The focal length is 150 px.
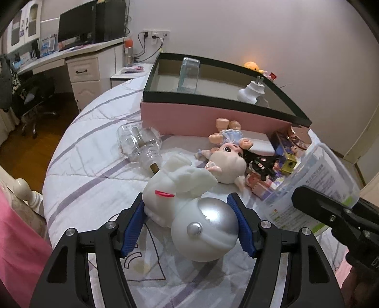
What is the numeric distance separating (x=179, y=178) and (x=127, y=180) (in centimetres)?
7.4

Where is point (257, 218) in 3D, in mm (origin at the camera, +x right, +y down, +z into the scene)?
(42, 39, 79)

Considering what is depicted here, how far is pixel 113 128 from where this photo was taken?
0.582 ft

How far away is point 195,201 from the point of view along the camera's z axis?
83mm

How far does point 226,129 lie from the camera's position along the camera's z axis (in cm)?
16.8

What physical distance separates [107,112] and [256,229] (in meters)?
0.235

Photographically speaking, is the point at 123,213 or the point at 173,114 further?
the point at 173,114

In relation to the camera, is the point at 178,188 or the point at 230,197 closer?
the point at 178,188

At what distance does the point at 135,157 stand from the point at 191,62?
18.7cm

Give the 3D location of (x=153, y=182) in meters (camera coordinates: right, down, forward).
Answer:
(-0.022, 0.017, 0.089)

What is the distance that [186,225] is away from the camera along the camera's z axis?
7.1 centimetres

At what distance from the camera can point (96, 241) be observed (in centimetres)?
5.5

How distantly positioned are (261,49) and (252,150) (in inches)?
54.23

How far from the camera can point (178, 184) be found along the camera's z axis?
0.279ft

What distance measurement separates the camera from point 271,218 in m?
0.108

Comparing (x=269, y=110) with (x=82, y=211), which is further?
(x=269, y=110)

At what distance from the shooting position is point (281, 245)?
2.12 inches
